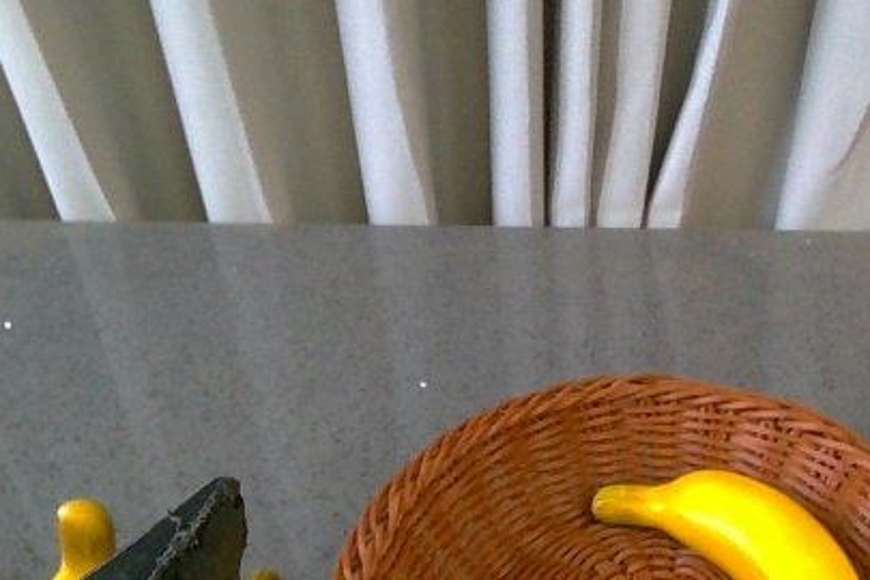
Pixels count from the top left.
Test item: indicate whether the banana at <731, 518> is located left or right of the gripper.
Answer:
Pretty sure it's right.
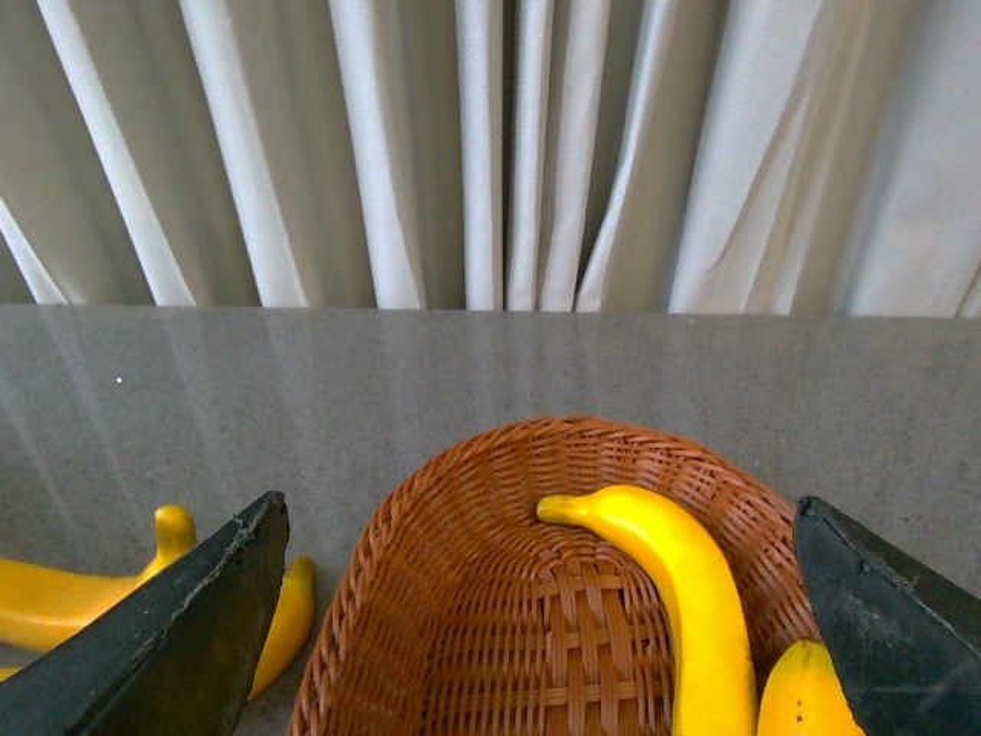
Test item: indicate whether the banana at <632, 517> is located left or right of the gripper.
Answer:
Pretty sure it's right.
